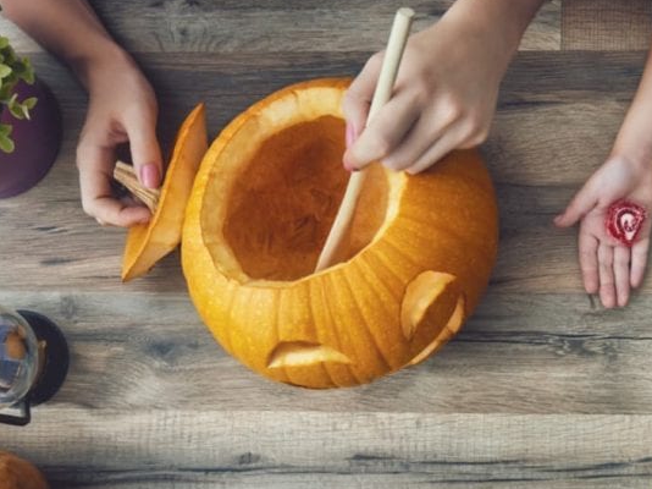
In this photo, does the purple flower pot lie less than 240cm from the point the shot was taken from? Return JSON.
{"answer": true}

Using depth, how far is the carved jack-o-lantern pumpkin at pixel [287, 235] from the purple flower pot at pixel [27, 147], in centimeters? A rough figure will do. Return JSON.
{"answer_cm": 23}

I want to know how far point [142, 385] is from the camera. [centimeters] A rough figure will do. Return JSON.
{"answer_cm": 101}

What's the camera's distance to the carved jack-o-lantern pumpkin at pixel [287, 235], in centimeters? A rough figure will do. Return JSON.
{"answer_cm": 92}

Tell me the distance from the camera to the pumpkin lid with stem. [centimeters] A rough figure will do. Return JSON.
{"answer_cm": 91}

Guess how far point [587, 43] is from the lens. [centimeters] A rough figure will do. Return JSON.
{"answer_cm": 99}

